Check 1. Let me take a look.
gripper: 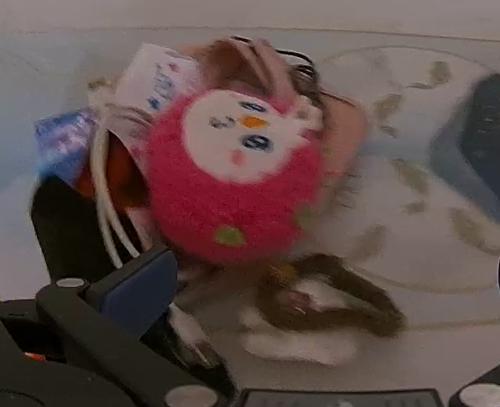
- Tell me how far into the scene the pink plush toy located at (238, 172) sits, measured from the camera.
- 23.7 centimeters.
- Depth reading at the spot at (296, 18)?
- 46.0 centimeters.
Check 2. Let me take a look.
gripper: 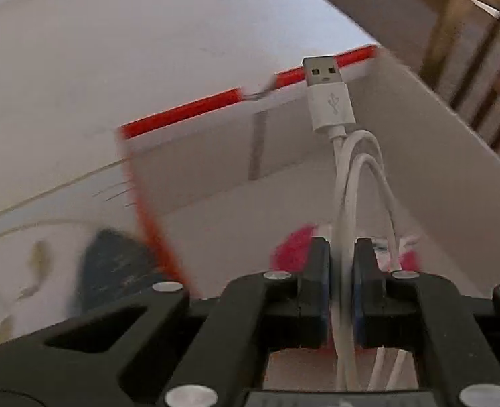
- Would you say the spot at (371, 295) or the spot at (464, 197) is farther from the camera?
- The spot at (464, 197).
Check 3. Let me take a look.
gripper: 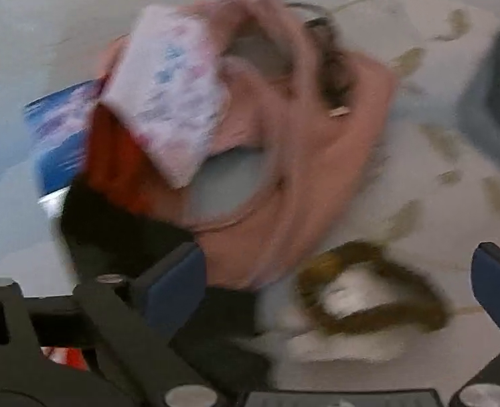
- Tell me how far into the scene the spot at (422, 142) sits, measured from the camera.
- 30.4 centimeters.
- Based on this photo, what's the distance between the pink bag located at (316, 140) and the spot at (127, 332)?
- 21.0 centimeters.
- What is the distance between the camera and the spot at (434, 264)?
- 26.5 centimeters.
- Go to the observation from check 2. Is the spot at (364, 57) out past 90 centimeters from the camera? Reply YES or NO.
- NO.
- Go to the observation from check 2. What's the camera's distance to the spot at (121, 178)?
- 40.7 centimeters.
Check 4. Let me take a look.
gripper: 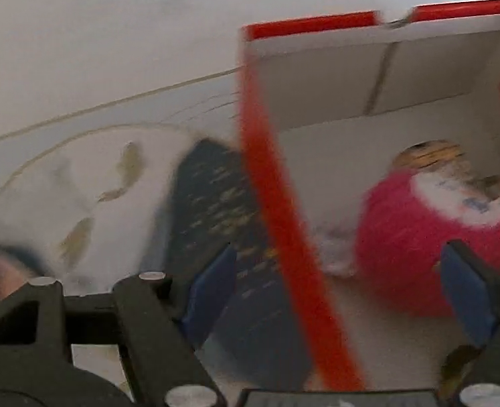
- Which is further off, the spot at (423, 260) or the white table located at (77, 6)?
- The white table located at (77, 6).
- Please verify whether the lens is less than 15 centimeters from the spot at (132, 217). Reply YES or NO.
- NO.
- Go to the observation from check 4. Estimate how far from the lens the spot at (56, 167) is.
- 34.6 centimeters.
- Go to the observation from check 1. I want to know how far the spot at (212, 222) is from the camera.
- 23.7 centimeters.
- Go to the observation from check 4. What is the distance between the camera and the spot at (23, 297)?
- 9.4 centimeters.
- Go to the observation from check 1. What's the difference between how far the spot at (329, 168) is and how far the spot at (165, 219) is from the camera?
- 5.5 centimeters.
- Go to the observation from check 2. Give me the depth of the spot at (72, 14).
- 52.5 centimeters.
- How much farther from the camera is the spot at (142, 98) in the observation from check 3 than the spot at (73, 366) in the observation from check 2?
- 18.6 centimeters.
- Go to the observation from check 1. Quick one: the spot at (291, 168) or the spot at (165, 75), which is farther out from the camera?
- The spot at (165, 75).
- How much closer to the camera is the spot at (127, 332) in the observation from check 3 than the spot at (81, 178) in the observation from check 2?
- 32.1 centimeters.
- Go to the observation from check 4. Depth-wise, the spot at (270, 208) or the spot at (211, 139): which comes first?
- The spot at (270, 208).
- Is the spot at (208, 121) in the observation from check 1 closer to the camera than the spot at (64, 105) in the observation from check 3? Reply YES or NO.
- YES.
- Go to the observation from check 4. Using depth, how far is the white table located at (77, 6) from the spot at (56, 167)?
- 17.2 centimeters.
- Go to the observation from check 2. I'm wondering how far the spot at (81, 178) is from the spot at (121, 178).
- 3.5 centimeters.
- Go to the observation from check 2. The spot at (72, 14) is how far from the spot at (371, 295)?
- 53.4 centimeters.
